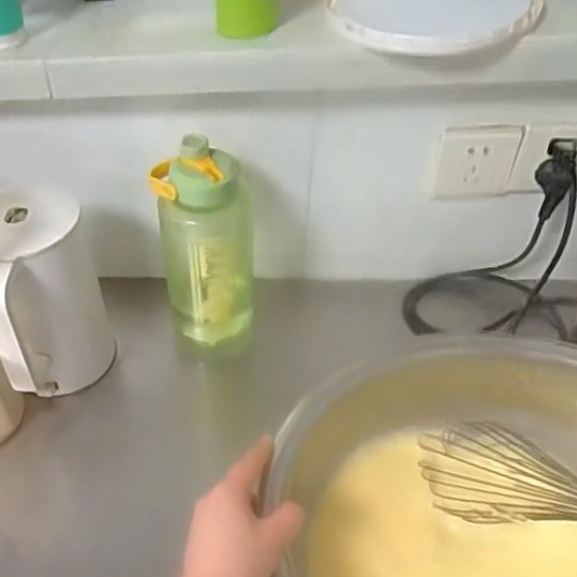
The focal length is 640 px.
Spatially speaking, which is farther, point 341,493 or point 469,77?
point 469,77

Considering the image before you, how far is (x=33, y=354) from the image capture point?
0.730 metres

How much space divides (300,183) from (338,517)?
0.447 metres

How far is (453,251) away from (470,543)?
0.439m

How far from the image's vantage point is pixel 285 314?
923mm

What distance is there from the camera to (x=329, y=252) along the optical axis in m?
0.952

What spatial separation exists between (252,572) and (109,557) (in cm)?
30.3

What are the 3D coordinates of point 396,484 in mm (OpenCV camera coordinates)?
(100, 191, 629)

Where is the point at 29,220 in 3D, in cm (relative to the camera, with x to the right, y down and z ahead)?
(-29.1, -7.6, 69.3)

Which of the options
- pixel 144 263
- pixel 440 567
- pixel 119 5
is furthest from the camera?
pixel 144 263

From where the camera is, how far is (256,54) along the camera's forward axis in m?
0.728

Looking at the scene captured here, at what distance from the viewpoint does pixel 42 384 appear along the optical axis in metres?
0.754

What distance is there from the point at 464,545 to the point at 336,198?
0.473m

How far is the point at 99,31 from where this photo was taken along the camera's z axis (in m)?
0.771

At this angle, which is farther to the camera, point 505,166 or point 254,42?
point 505,166

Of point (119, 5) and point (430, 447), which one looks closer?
point (430, 447)

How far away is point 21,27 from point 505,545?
0.753 meters

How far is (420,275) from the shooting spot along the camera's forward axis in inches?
37.66

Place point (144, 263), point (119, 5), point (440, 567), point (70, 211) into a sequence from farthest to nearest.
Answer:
point (144, 263) > point (119, 5) > point (70, 211) > point (440, 567)

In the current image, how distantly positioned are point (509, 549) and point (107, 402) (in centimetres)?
51.9

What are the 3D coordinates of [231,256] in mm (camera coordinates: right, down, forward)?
(-73, -35, 781)

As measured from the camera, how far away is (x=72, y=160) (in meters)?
0.943

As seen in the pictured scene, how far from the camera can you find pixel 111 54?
2.349ft
